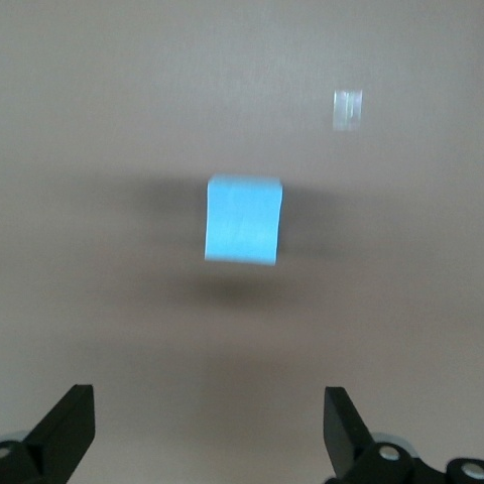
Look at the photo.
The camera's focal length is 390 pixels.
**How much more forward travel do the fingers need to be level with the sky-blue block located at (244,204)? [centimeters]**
14.4 centimeters

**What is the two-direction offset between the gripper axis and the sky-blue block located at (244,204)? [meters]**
right: 0.017 meters, up: 0.082 meters

